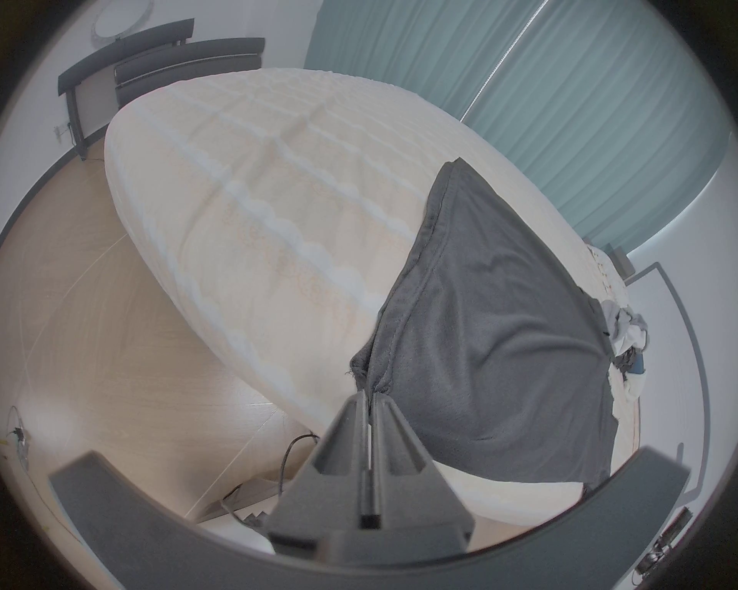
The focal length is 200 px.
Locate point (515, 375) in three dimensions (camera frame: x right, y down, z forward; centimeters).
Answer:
(12.8, 7.0, 14.3)

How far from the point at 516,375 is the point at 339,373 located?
0.499 ft

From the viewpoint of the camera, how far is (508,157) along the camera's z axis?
1.085 metres

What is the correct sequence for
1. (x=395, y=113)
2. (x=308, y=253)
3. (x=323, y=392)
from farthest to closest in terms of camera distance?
(x=395, y=113)
(x=308, y=253)
(x=323, y=392)

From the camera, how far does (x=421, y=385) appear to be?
11.1 cm

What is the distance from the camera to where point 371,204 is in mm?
175

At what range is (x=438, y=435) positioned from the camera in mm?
106

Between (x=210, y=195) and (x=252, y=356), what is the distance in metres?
0.126

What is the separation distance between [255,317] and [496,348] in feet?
0.586

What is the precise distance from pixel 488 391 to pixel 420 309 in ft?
0.271

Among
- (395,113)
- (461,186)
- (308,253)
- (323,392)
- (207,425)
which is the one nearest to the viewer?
(323,392)

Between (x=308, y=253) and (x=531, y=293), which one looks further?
(x=531, y=293)

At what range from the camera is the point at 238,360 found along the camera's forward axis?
109mm

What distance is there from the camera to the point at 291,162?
0.544 ft

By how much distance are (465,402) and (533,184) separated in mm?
1310

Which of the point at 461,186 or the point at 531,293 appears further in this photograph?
the point at 461,186

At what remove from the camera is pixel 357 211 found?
0.536 feet

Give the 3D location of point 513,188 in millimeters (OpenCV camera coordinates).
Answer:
(427, -316, 465)

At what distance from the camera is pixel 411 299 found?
132 mm

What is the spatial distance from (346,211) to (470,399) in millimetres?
172

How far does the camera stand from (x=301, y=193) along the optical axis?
0.151 meters

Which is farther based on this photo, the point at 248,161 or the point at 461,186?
the point at 461,186

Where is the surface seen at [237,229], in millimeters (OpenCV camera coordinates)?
(-90, -45, 118)
